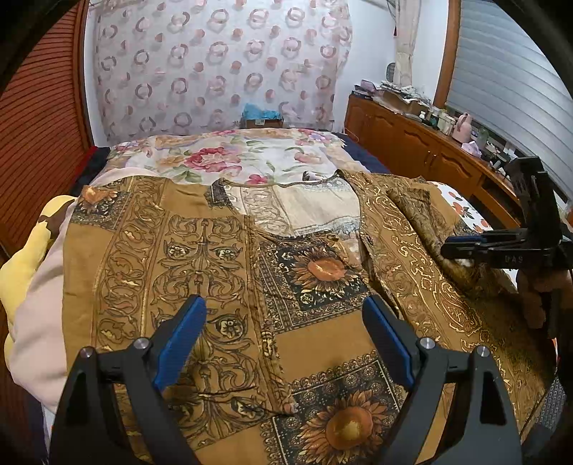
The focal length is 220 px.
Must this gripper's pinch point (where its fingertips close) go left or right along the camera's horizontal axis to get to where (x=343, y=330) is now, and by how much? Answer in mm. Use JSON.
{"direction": "right", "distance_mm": 45}

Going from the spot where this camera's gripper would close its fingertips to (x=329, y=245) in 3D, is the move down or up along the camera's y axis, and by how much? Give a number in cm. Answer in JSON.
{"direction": "up", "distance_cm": 2.7}

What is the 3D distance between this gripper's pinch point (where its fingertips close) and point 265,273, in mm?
57

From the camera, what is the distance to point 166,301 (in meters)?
0.141

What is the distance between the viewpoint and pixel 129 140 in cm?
147.1

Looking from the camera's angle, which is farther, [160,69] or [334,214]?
[160,69]

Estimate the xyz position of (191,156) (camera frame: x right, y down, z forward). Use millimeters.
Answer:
(-440, -383, 929)

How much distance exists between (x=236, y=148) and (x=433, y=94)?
1.725 metres

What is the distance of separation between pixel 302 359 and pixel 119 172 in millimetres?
251

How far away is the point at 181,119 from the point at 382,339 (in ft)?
6.680

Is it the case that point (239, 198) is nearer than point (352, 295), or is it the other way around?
point (352, 295)

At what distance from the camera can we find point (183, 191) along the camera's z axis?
225 millimetres

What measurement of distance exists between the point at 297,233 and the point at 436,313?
0.163m

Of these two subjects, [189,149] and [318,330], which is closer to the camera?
[318,330]

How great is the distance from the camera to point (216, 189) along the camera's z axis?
253mm

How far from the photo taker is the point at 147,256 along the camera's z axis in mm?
155

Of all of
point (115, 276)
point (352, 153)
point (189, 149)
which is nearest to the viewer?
point (115, 276)

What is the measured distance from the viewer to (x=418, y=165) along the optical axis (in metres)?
1.286

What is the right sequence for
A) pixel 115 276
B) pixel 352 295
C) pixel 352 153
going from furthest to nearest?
pixel 352 153 → pixel 352 295 → pixel 115 276

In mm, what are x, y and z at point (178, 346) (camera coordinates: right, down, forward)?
(-43, 44, 73)

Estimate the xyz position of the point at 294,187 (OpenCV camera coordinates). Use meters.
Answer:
(0.013, -0.065, 0.278)

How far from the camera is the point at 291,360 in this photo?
13.5 cm

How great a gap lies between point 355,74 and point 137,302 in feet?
7.849

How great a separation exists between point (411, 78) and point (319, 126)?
3.511 ft

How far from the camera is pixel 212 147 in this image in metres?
1.015

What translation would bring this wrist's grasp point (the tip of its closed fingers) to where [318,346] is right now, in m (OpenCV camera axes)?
(0.024, 0.043, 0.013)

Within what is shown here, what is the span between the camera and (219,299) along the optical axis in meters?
0.156
